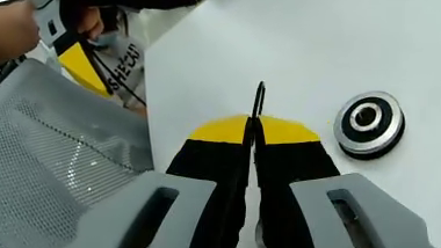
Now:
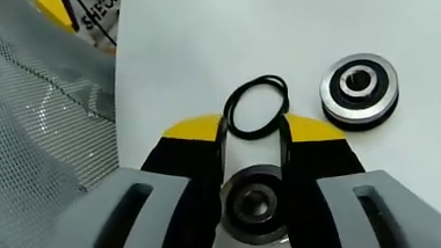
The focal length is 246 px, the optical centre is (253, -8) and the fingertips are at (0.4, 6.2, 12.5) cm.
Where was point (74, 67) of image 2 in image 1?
[106, 127]
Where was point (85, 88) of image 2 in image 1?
[117, 146]
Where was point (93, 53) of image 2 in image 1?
[123, 114]
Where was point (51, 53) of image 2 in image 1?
[84, 116]
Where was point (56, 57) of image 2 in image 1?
[87, 119]
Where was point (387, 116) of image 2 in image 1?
[394, 143]
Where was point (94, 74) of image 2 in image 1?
[127, 132]
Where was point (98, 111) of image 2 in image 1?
[132, 166]
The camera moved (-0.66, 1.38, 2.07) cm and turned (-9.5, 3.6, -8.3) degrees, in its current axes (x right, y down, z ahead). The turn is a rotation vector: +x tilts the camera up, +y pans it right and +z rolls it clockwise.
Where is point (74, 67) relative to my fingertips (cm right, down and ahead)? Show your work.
In image 1: (106, 127)
Lens distortion: too large to triangulate
Depth: about 21.9 cm
Right of the camera: about -20.6 cm
Down from the camera: about 8.6 cm
From the fingertips = (right, down, depth) - fingertips = (-20.6, 8.6, 21.9) - (0.4, 6.2, 12.5) = (-21.0, 2.4, 9.4) cm
Between the fingers? no
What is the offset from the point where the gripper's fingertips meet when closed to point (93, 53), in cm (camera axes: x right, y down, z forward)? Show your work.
In image 1: (123, 114)
Lens distortion: too large to triangulate
Depth: about 25.9 cm
Right of the camera: about -20.4 cm
Down from the camera: about 7.8 cm
From the fingertips = (right, down, depth) - fingertips = (-20.4, 7.8, 25.9) - (0.4, 6.2, 12.5) = (-20.8, 1.6, 13.4) cm
Between the fingers? no
